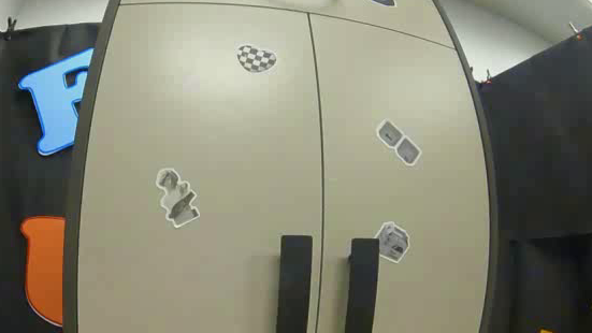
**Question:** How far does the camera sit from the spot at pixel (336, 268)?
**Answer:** I'd say 13.2 inches.

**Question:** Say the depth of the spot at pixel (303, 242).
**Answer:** I'd say 11.8 inches.

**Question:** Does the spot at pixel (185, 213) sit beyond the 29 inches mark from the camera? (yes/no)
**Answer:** No

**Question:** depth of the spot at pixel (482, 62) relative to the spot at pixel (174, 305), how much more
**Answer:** by 38.7 inches

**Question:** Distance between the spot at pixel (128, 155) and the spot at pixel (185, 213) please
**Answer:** Best guess: 3.4 inches.

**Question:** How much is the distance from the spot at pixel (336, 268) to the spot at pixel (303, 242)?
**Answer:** Estimated: 2.5 inches.

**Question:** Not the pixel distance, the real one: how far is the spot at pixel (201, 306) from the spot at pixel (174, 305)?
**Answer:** Best guess: 1.0 inches.

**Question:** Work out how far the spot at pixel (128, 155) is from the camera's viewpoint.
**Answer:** It's 12.1 inches away.

